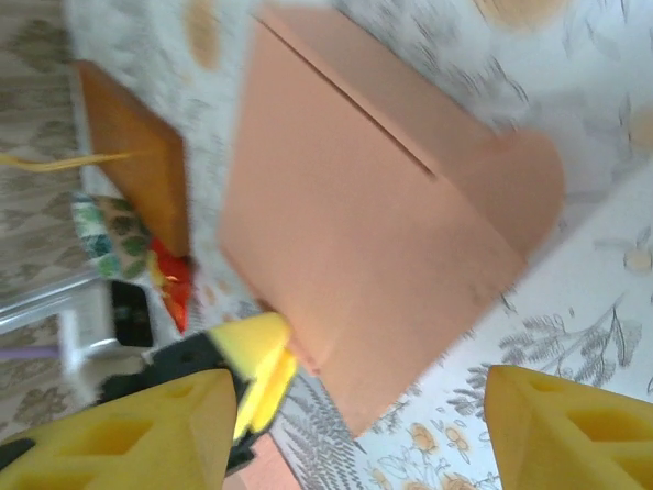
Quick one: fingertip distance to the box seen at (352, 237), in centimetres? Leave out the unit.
8.3
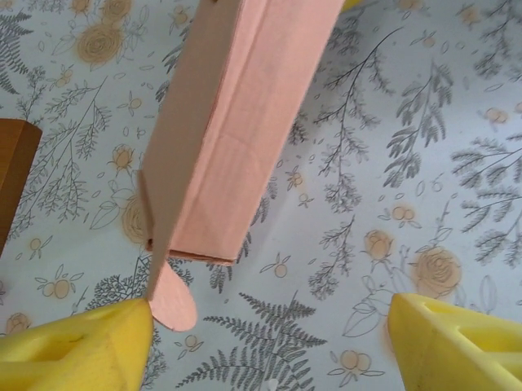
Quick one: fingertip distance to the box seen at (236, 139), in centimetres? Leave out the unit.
6.2
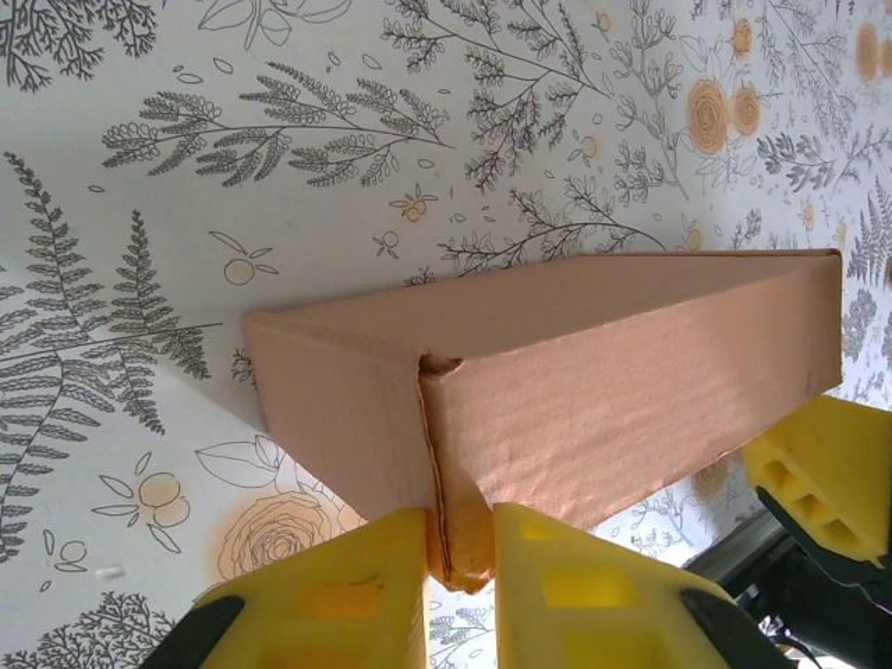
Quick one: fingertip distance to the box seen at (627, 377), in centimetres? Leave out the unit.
4.6
